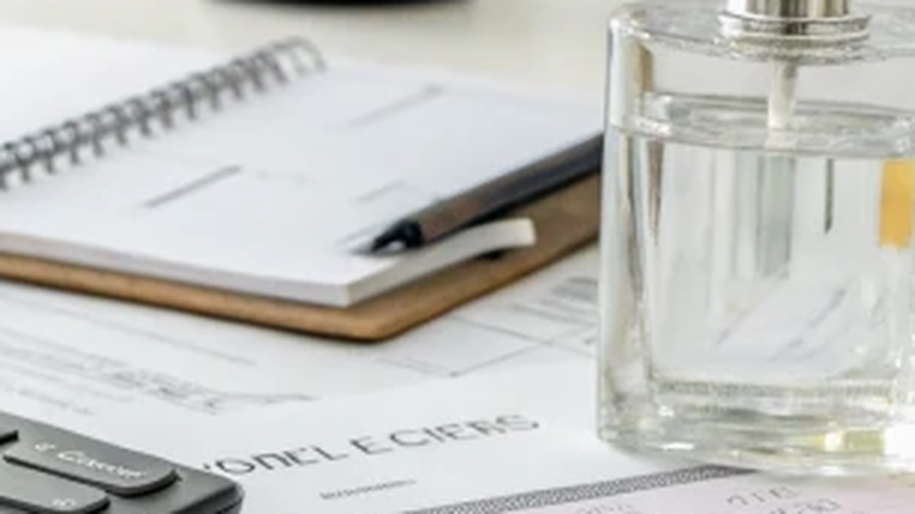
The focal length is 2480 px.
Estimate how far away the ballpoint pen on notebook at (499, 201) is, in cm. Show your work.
Edges: (365, 253), (603, 152)
Physical span ≈ 8.1 cm
Apparent span = √((603 − 365)² + (253 − 152)²) = 259 px
Depth = focal length × physical span ÷ apparent span = 2480 × 8.1 ÷ 259 = 77.6 cm
